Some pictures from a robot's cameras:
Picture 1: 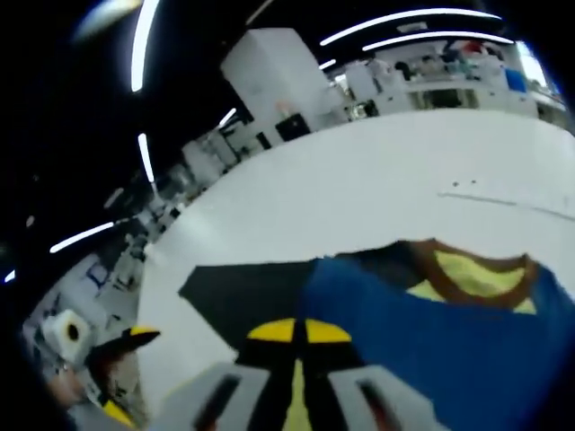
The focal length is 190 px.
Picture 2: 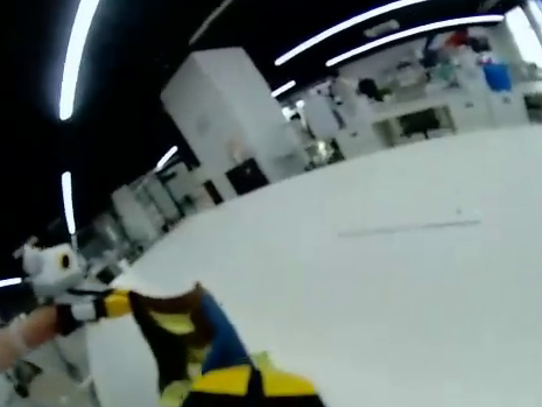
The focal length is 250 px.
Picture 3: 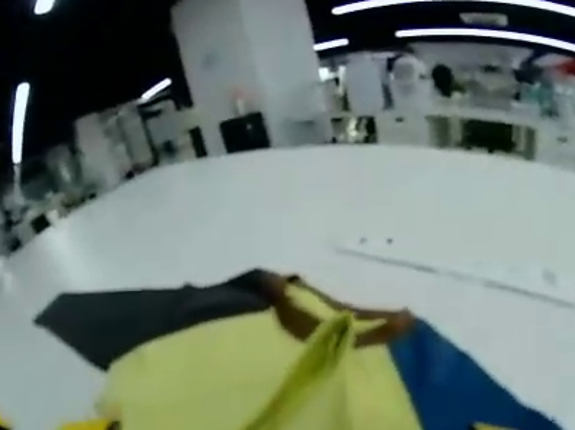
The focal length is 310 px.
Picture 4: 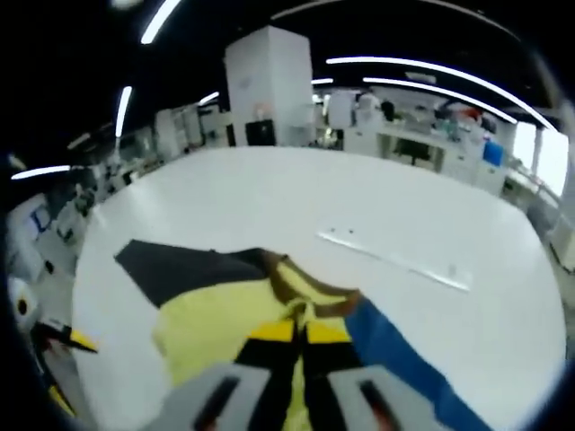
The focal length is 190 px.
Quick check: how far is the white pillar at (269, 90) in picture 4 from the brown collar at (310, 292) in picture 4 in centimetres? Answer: 272.1
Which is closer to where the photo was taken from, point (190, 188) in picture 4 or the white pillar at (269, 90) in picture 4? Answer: point (190, 188) in picture 4
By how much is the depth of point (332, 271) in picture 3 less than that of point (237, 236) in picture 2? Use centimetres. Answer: 50.4
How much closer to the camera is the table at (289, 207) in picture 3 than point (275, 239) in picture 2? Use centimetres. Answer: 9.7
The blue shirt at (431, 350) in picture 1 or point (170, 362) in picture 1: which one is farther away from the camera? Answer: point (170, 362) in picture 1
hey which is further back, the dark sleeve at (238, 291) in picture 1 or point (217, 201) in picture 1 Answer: point (217, 201) in picture 1
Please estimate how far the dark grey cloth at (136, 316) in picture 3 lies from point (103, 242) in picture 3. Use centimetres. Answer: 43.7
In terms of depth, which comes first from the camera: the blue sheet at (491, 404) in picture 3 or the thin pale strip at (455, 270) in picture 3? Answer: blue sheet
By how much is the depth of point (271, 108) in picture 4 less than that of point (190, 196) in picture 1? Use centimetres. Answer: 265.6
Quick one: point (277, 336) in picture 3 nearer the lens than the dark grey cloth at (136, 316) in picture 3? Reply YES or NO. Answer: YES
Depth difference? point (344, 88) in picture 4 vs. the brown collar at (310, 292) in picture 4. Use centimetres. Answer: 409.4
